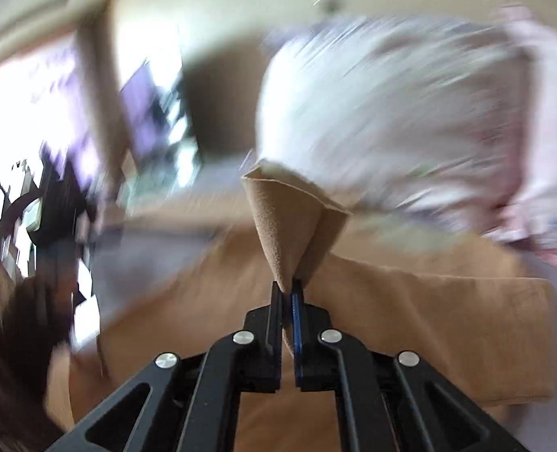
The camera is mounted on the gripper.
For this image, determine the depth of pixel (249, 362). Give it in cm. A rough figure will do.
approximately 7 cm
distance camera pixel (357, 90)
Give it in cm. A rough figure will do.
approximately 30 cm
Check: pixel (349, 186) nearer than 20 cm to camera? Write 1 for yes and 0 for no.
0
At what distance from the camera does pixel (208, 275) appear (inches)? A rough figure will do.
approximately 11 in
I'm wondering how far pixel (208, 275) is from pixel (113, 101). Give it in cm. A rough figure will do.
approximately 221 cm
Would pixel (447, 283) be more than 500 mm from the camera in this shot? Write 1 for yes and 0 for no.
0
